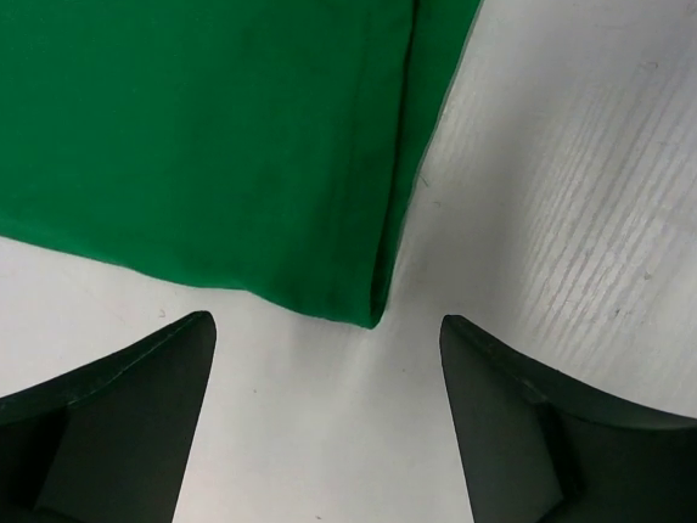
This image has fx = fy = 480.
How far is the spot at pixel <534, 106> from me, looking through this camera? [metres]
0.156 m
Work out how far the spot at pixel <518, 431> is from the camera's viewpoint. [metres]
0.085 m
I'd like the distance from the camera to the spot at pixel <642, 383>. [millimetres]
171 mm
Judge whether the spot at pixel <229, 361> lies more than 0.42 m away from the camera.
Nope
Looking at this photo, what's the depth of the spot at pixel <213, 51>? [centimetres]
17.0 cm
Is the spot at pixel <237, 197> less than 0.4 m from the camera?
Yep
